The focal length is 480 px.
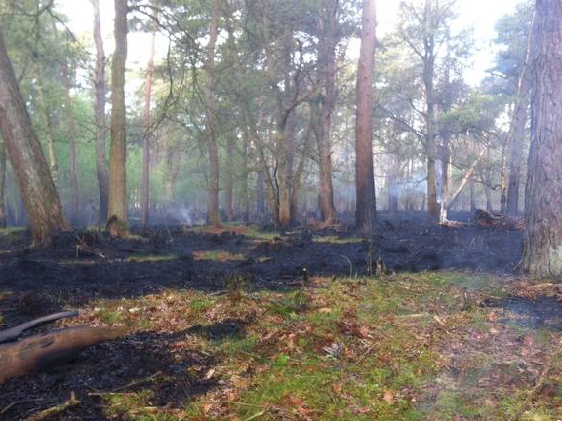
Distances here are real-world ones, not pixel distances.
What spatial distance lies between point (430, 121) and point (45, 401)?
944 inches

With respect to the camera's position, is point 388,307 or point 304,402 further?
point 388,307

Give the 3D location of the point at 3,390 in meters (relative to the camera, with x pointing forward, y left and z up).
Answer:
(3.31, 1.95, -1.27)

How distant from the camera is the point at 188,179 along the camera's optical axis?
44109 millimetres

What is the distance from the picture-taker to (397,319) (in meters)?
5.00

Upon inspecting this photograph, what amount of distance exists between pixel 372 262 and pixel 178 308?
4.13 meters

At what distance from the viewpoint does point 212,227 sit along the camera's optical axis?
728 inches

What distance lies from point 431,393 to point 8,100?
32.9 ft

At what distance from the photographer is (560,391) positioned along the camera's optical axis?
131 inches

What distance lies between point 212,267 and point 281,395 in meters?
5.67

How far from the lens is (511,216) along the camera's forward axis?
58.5 ft

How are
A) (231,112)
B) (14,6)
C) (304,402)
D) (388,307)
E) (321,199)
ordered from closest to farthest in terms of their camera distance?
(304,402)
(388,307)
(14,6)
(231,112)
(321,199)

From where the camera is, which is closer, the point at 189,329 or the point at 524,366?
the point at 524,366

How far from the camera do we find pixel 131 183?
132ft

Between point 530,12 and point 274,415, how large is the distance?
30.8 m

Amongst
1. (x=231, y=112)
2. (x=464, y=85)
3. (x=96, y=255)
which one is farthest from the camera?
(x=464, y=85)

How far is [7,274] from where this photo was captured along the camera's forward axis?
7653 millimetres

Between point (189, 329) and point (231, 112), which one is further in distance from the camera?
point (231, 112)

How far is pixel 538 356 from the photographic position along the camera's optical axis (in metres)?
3.95

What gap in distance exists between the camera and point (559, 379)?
3535mm

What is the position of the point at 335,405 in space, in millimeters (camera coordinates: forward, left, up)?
(3233, -360, -1306)

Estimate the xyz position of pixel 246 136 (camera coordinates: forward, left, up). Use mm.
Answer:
(20427, 1479, 3130)

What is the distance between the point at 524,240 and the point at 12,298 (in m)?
6.77
